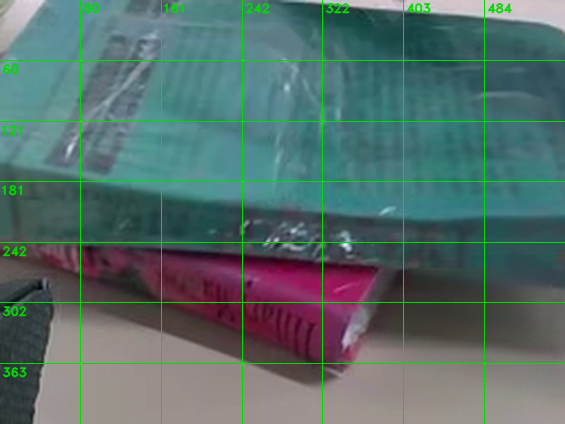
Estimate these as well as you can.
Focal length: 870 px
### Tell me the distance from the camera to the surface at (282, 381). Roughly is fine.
Approximately 27 cm.

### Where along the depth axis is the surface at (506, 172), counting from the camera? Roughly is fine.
Approximately 30 cm.

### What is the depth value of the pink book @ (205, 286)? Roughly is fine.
Approximately 29 cm.

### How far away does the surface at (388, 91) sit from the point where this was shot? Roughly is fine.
Approximately 34 cm.

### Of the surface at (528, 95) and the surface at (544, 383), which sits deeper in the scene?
The surface at (528, 95).

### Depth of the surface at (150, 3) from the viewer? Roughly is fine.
Approximately 42 cm.

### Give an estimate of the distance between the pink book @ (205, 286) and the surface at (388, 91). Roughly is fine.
Approximately 11 cm.

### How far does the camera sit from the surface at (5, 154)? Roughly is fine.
Approximately 30 cm.

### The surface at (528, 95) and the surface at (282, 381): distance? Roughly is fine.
Approximately 15 cm.

